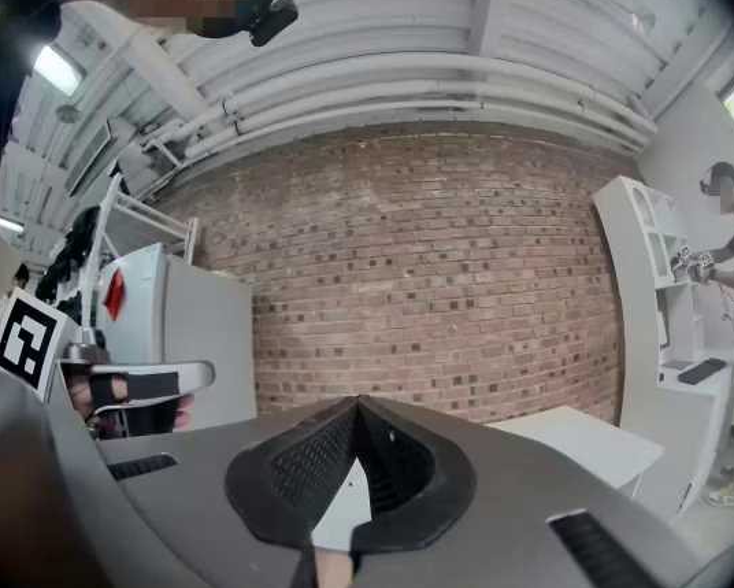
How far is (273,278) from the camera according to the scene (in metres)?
1.045

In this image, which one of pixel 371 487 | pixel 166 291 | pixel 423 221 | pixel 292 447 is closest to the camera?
pixel 292 447

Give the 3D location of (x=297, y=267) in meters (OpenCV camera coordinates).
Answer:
(-0.359, -0.137, 1.038)

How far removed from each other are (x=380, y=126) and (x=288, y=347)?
4.791ft

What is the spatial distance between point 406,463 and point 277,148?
171.5 centimetres

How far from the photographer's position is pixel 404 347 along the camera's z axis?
3.024ft

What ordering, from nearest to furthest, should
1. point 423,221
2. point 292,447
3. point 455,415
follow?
point 292,447
point 455,415
point 423,221

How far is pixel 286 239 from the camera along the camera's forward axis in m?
1.074

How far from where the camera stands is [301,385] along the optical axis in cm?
93.9

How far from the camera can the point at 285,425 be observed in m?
0.073

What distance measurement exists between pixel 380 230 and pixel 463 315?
57.7 cm

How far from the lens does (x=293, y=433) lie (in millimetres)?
67

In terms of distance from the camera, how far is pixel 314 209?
1.087 metres

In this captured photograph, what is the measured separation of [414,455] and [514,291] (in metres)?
1.102

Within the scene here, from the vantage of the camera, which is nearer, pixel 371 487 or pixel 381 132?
pixel 371 487

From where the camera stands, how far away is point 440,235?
0.988 meters

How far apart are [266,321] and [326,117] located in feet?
4.095

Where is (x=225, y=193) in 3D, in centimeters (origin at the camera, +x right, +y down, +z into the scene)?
(-99.6, -71.8, 120.7)

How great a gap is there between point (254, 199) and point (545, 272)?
1744mm

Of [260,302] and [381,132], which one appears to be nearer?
[260,302]

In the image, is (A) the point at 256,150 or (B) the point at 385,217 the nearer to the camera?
(B) the point at 385,217

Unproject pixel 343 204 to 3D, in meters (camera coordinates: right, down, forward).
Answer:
(-0.127, -0.485, 1.071)

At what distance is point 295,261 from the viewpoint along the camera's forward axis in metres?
1.046
